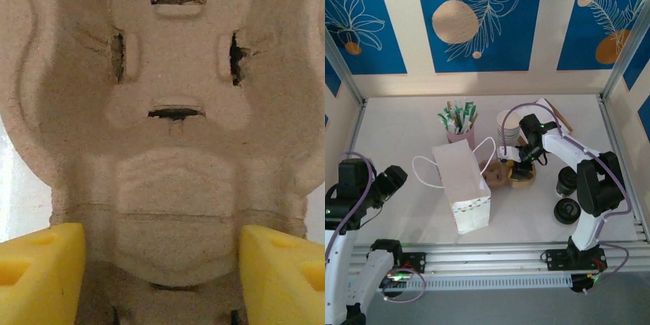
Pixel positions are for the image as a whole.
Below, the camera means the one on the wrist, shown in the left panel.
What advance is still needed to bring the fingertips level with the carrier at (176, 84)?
1.6 inches.

